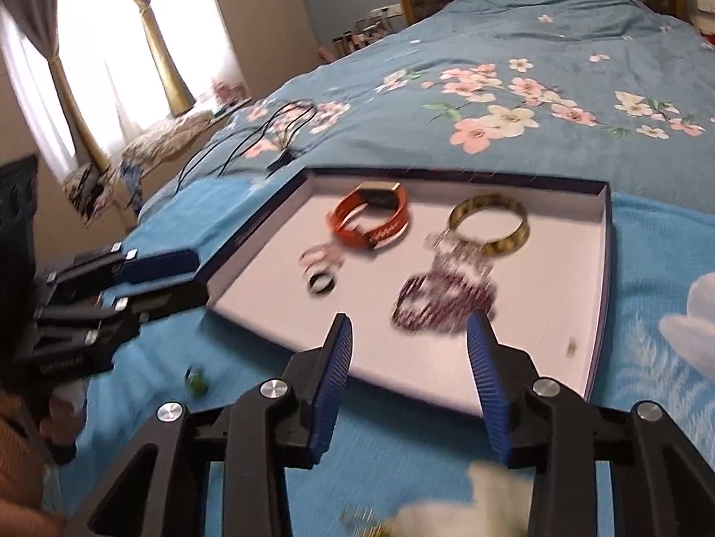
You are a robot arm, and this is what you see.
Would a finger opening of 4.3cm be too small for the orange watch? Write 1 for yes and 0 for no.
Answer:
1
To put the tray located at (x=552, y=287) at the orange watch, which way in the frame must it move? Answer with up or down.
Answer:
up
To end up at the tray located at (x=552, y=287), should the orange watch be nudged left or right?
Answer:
right
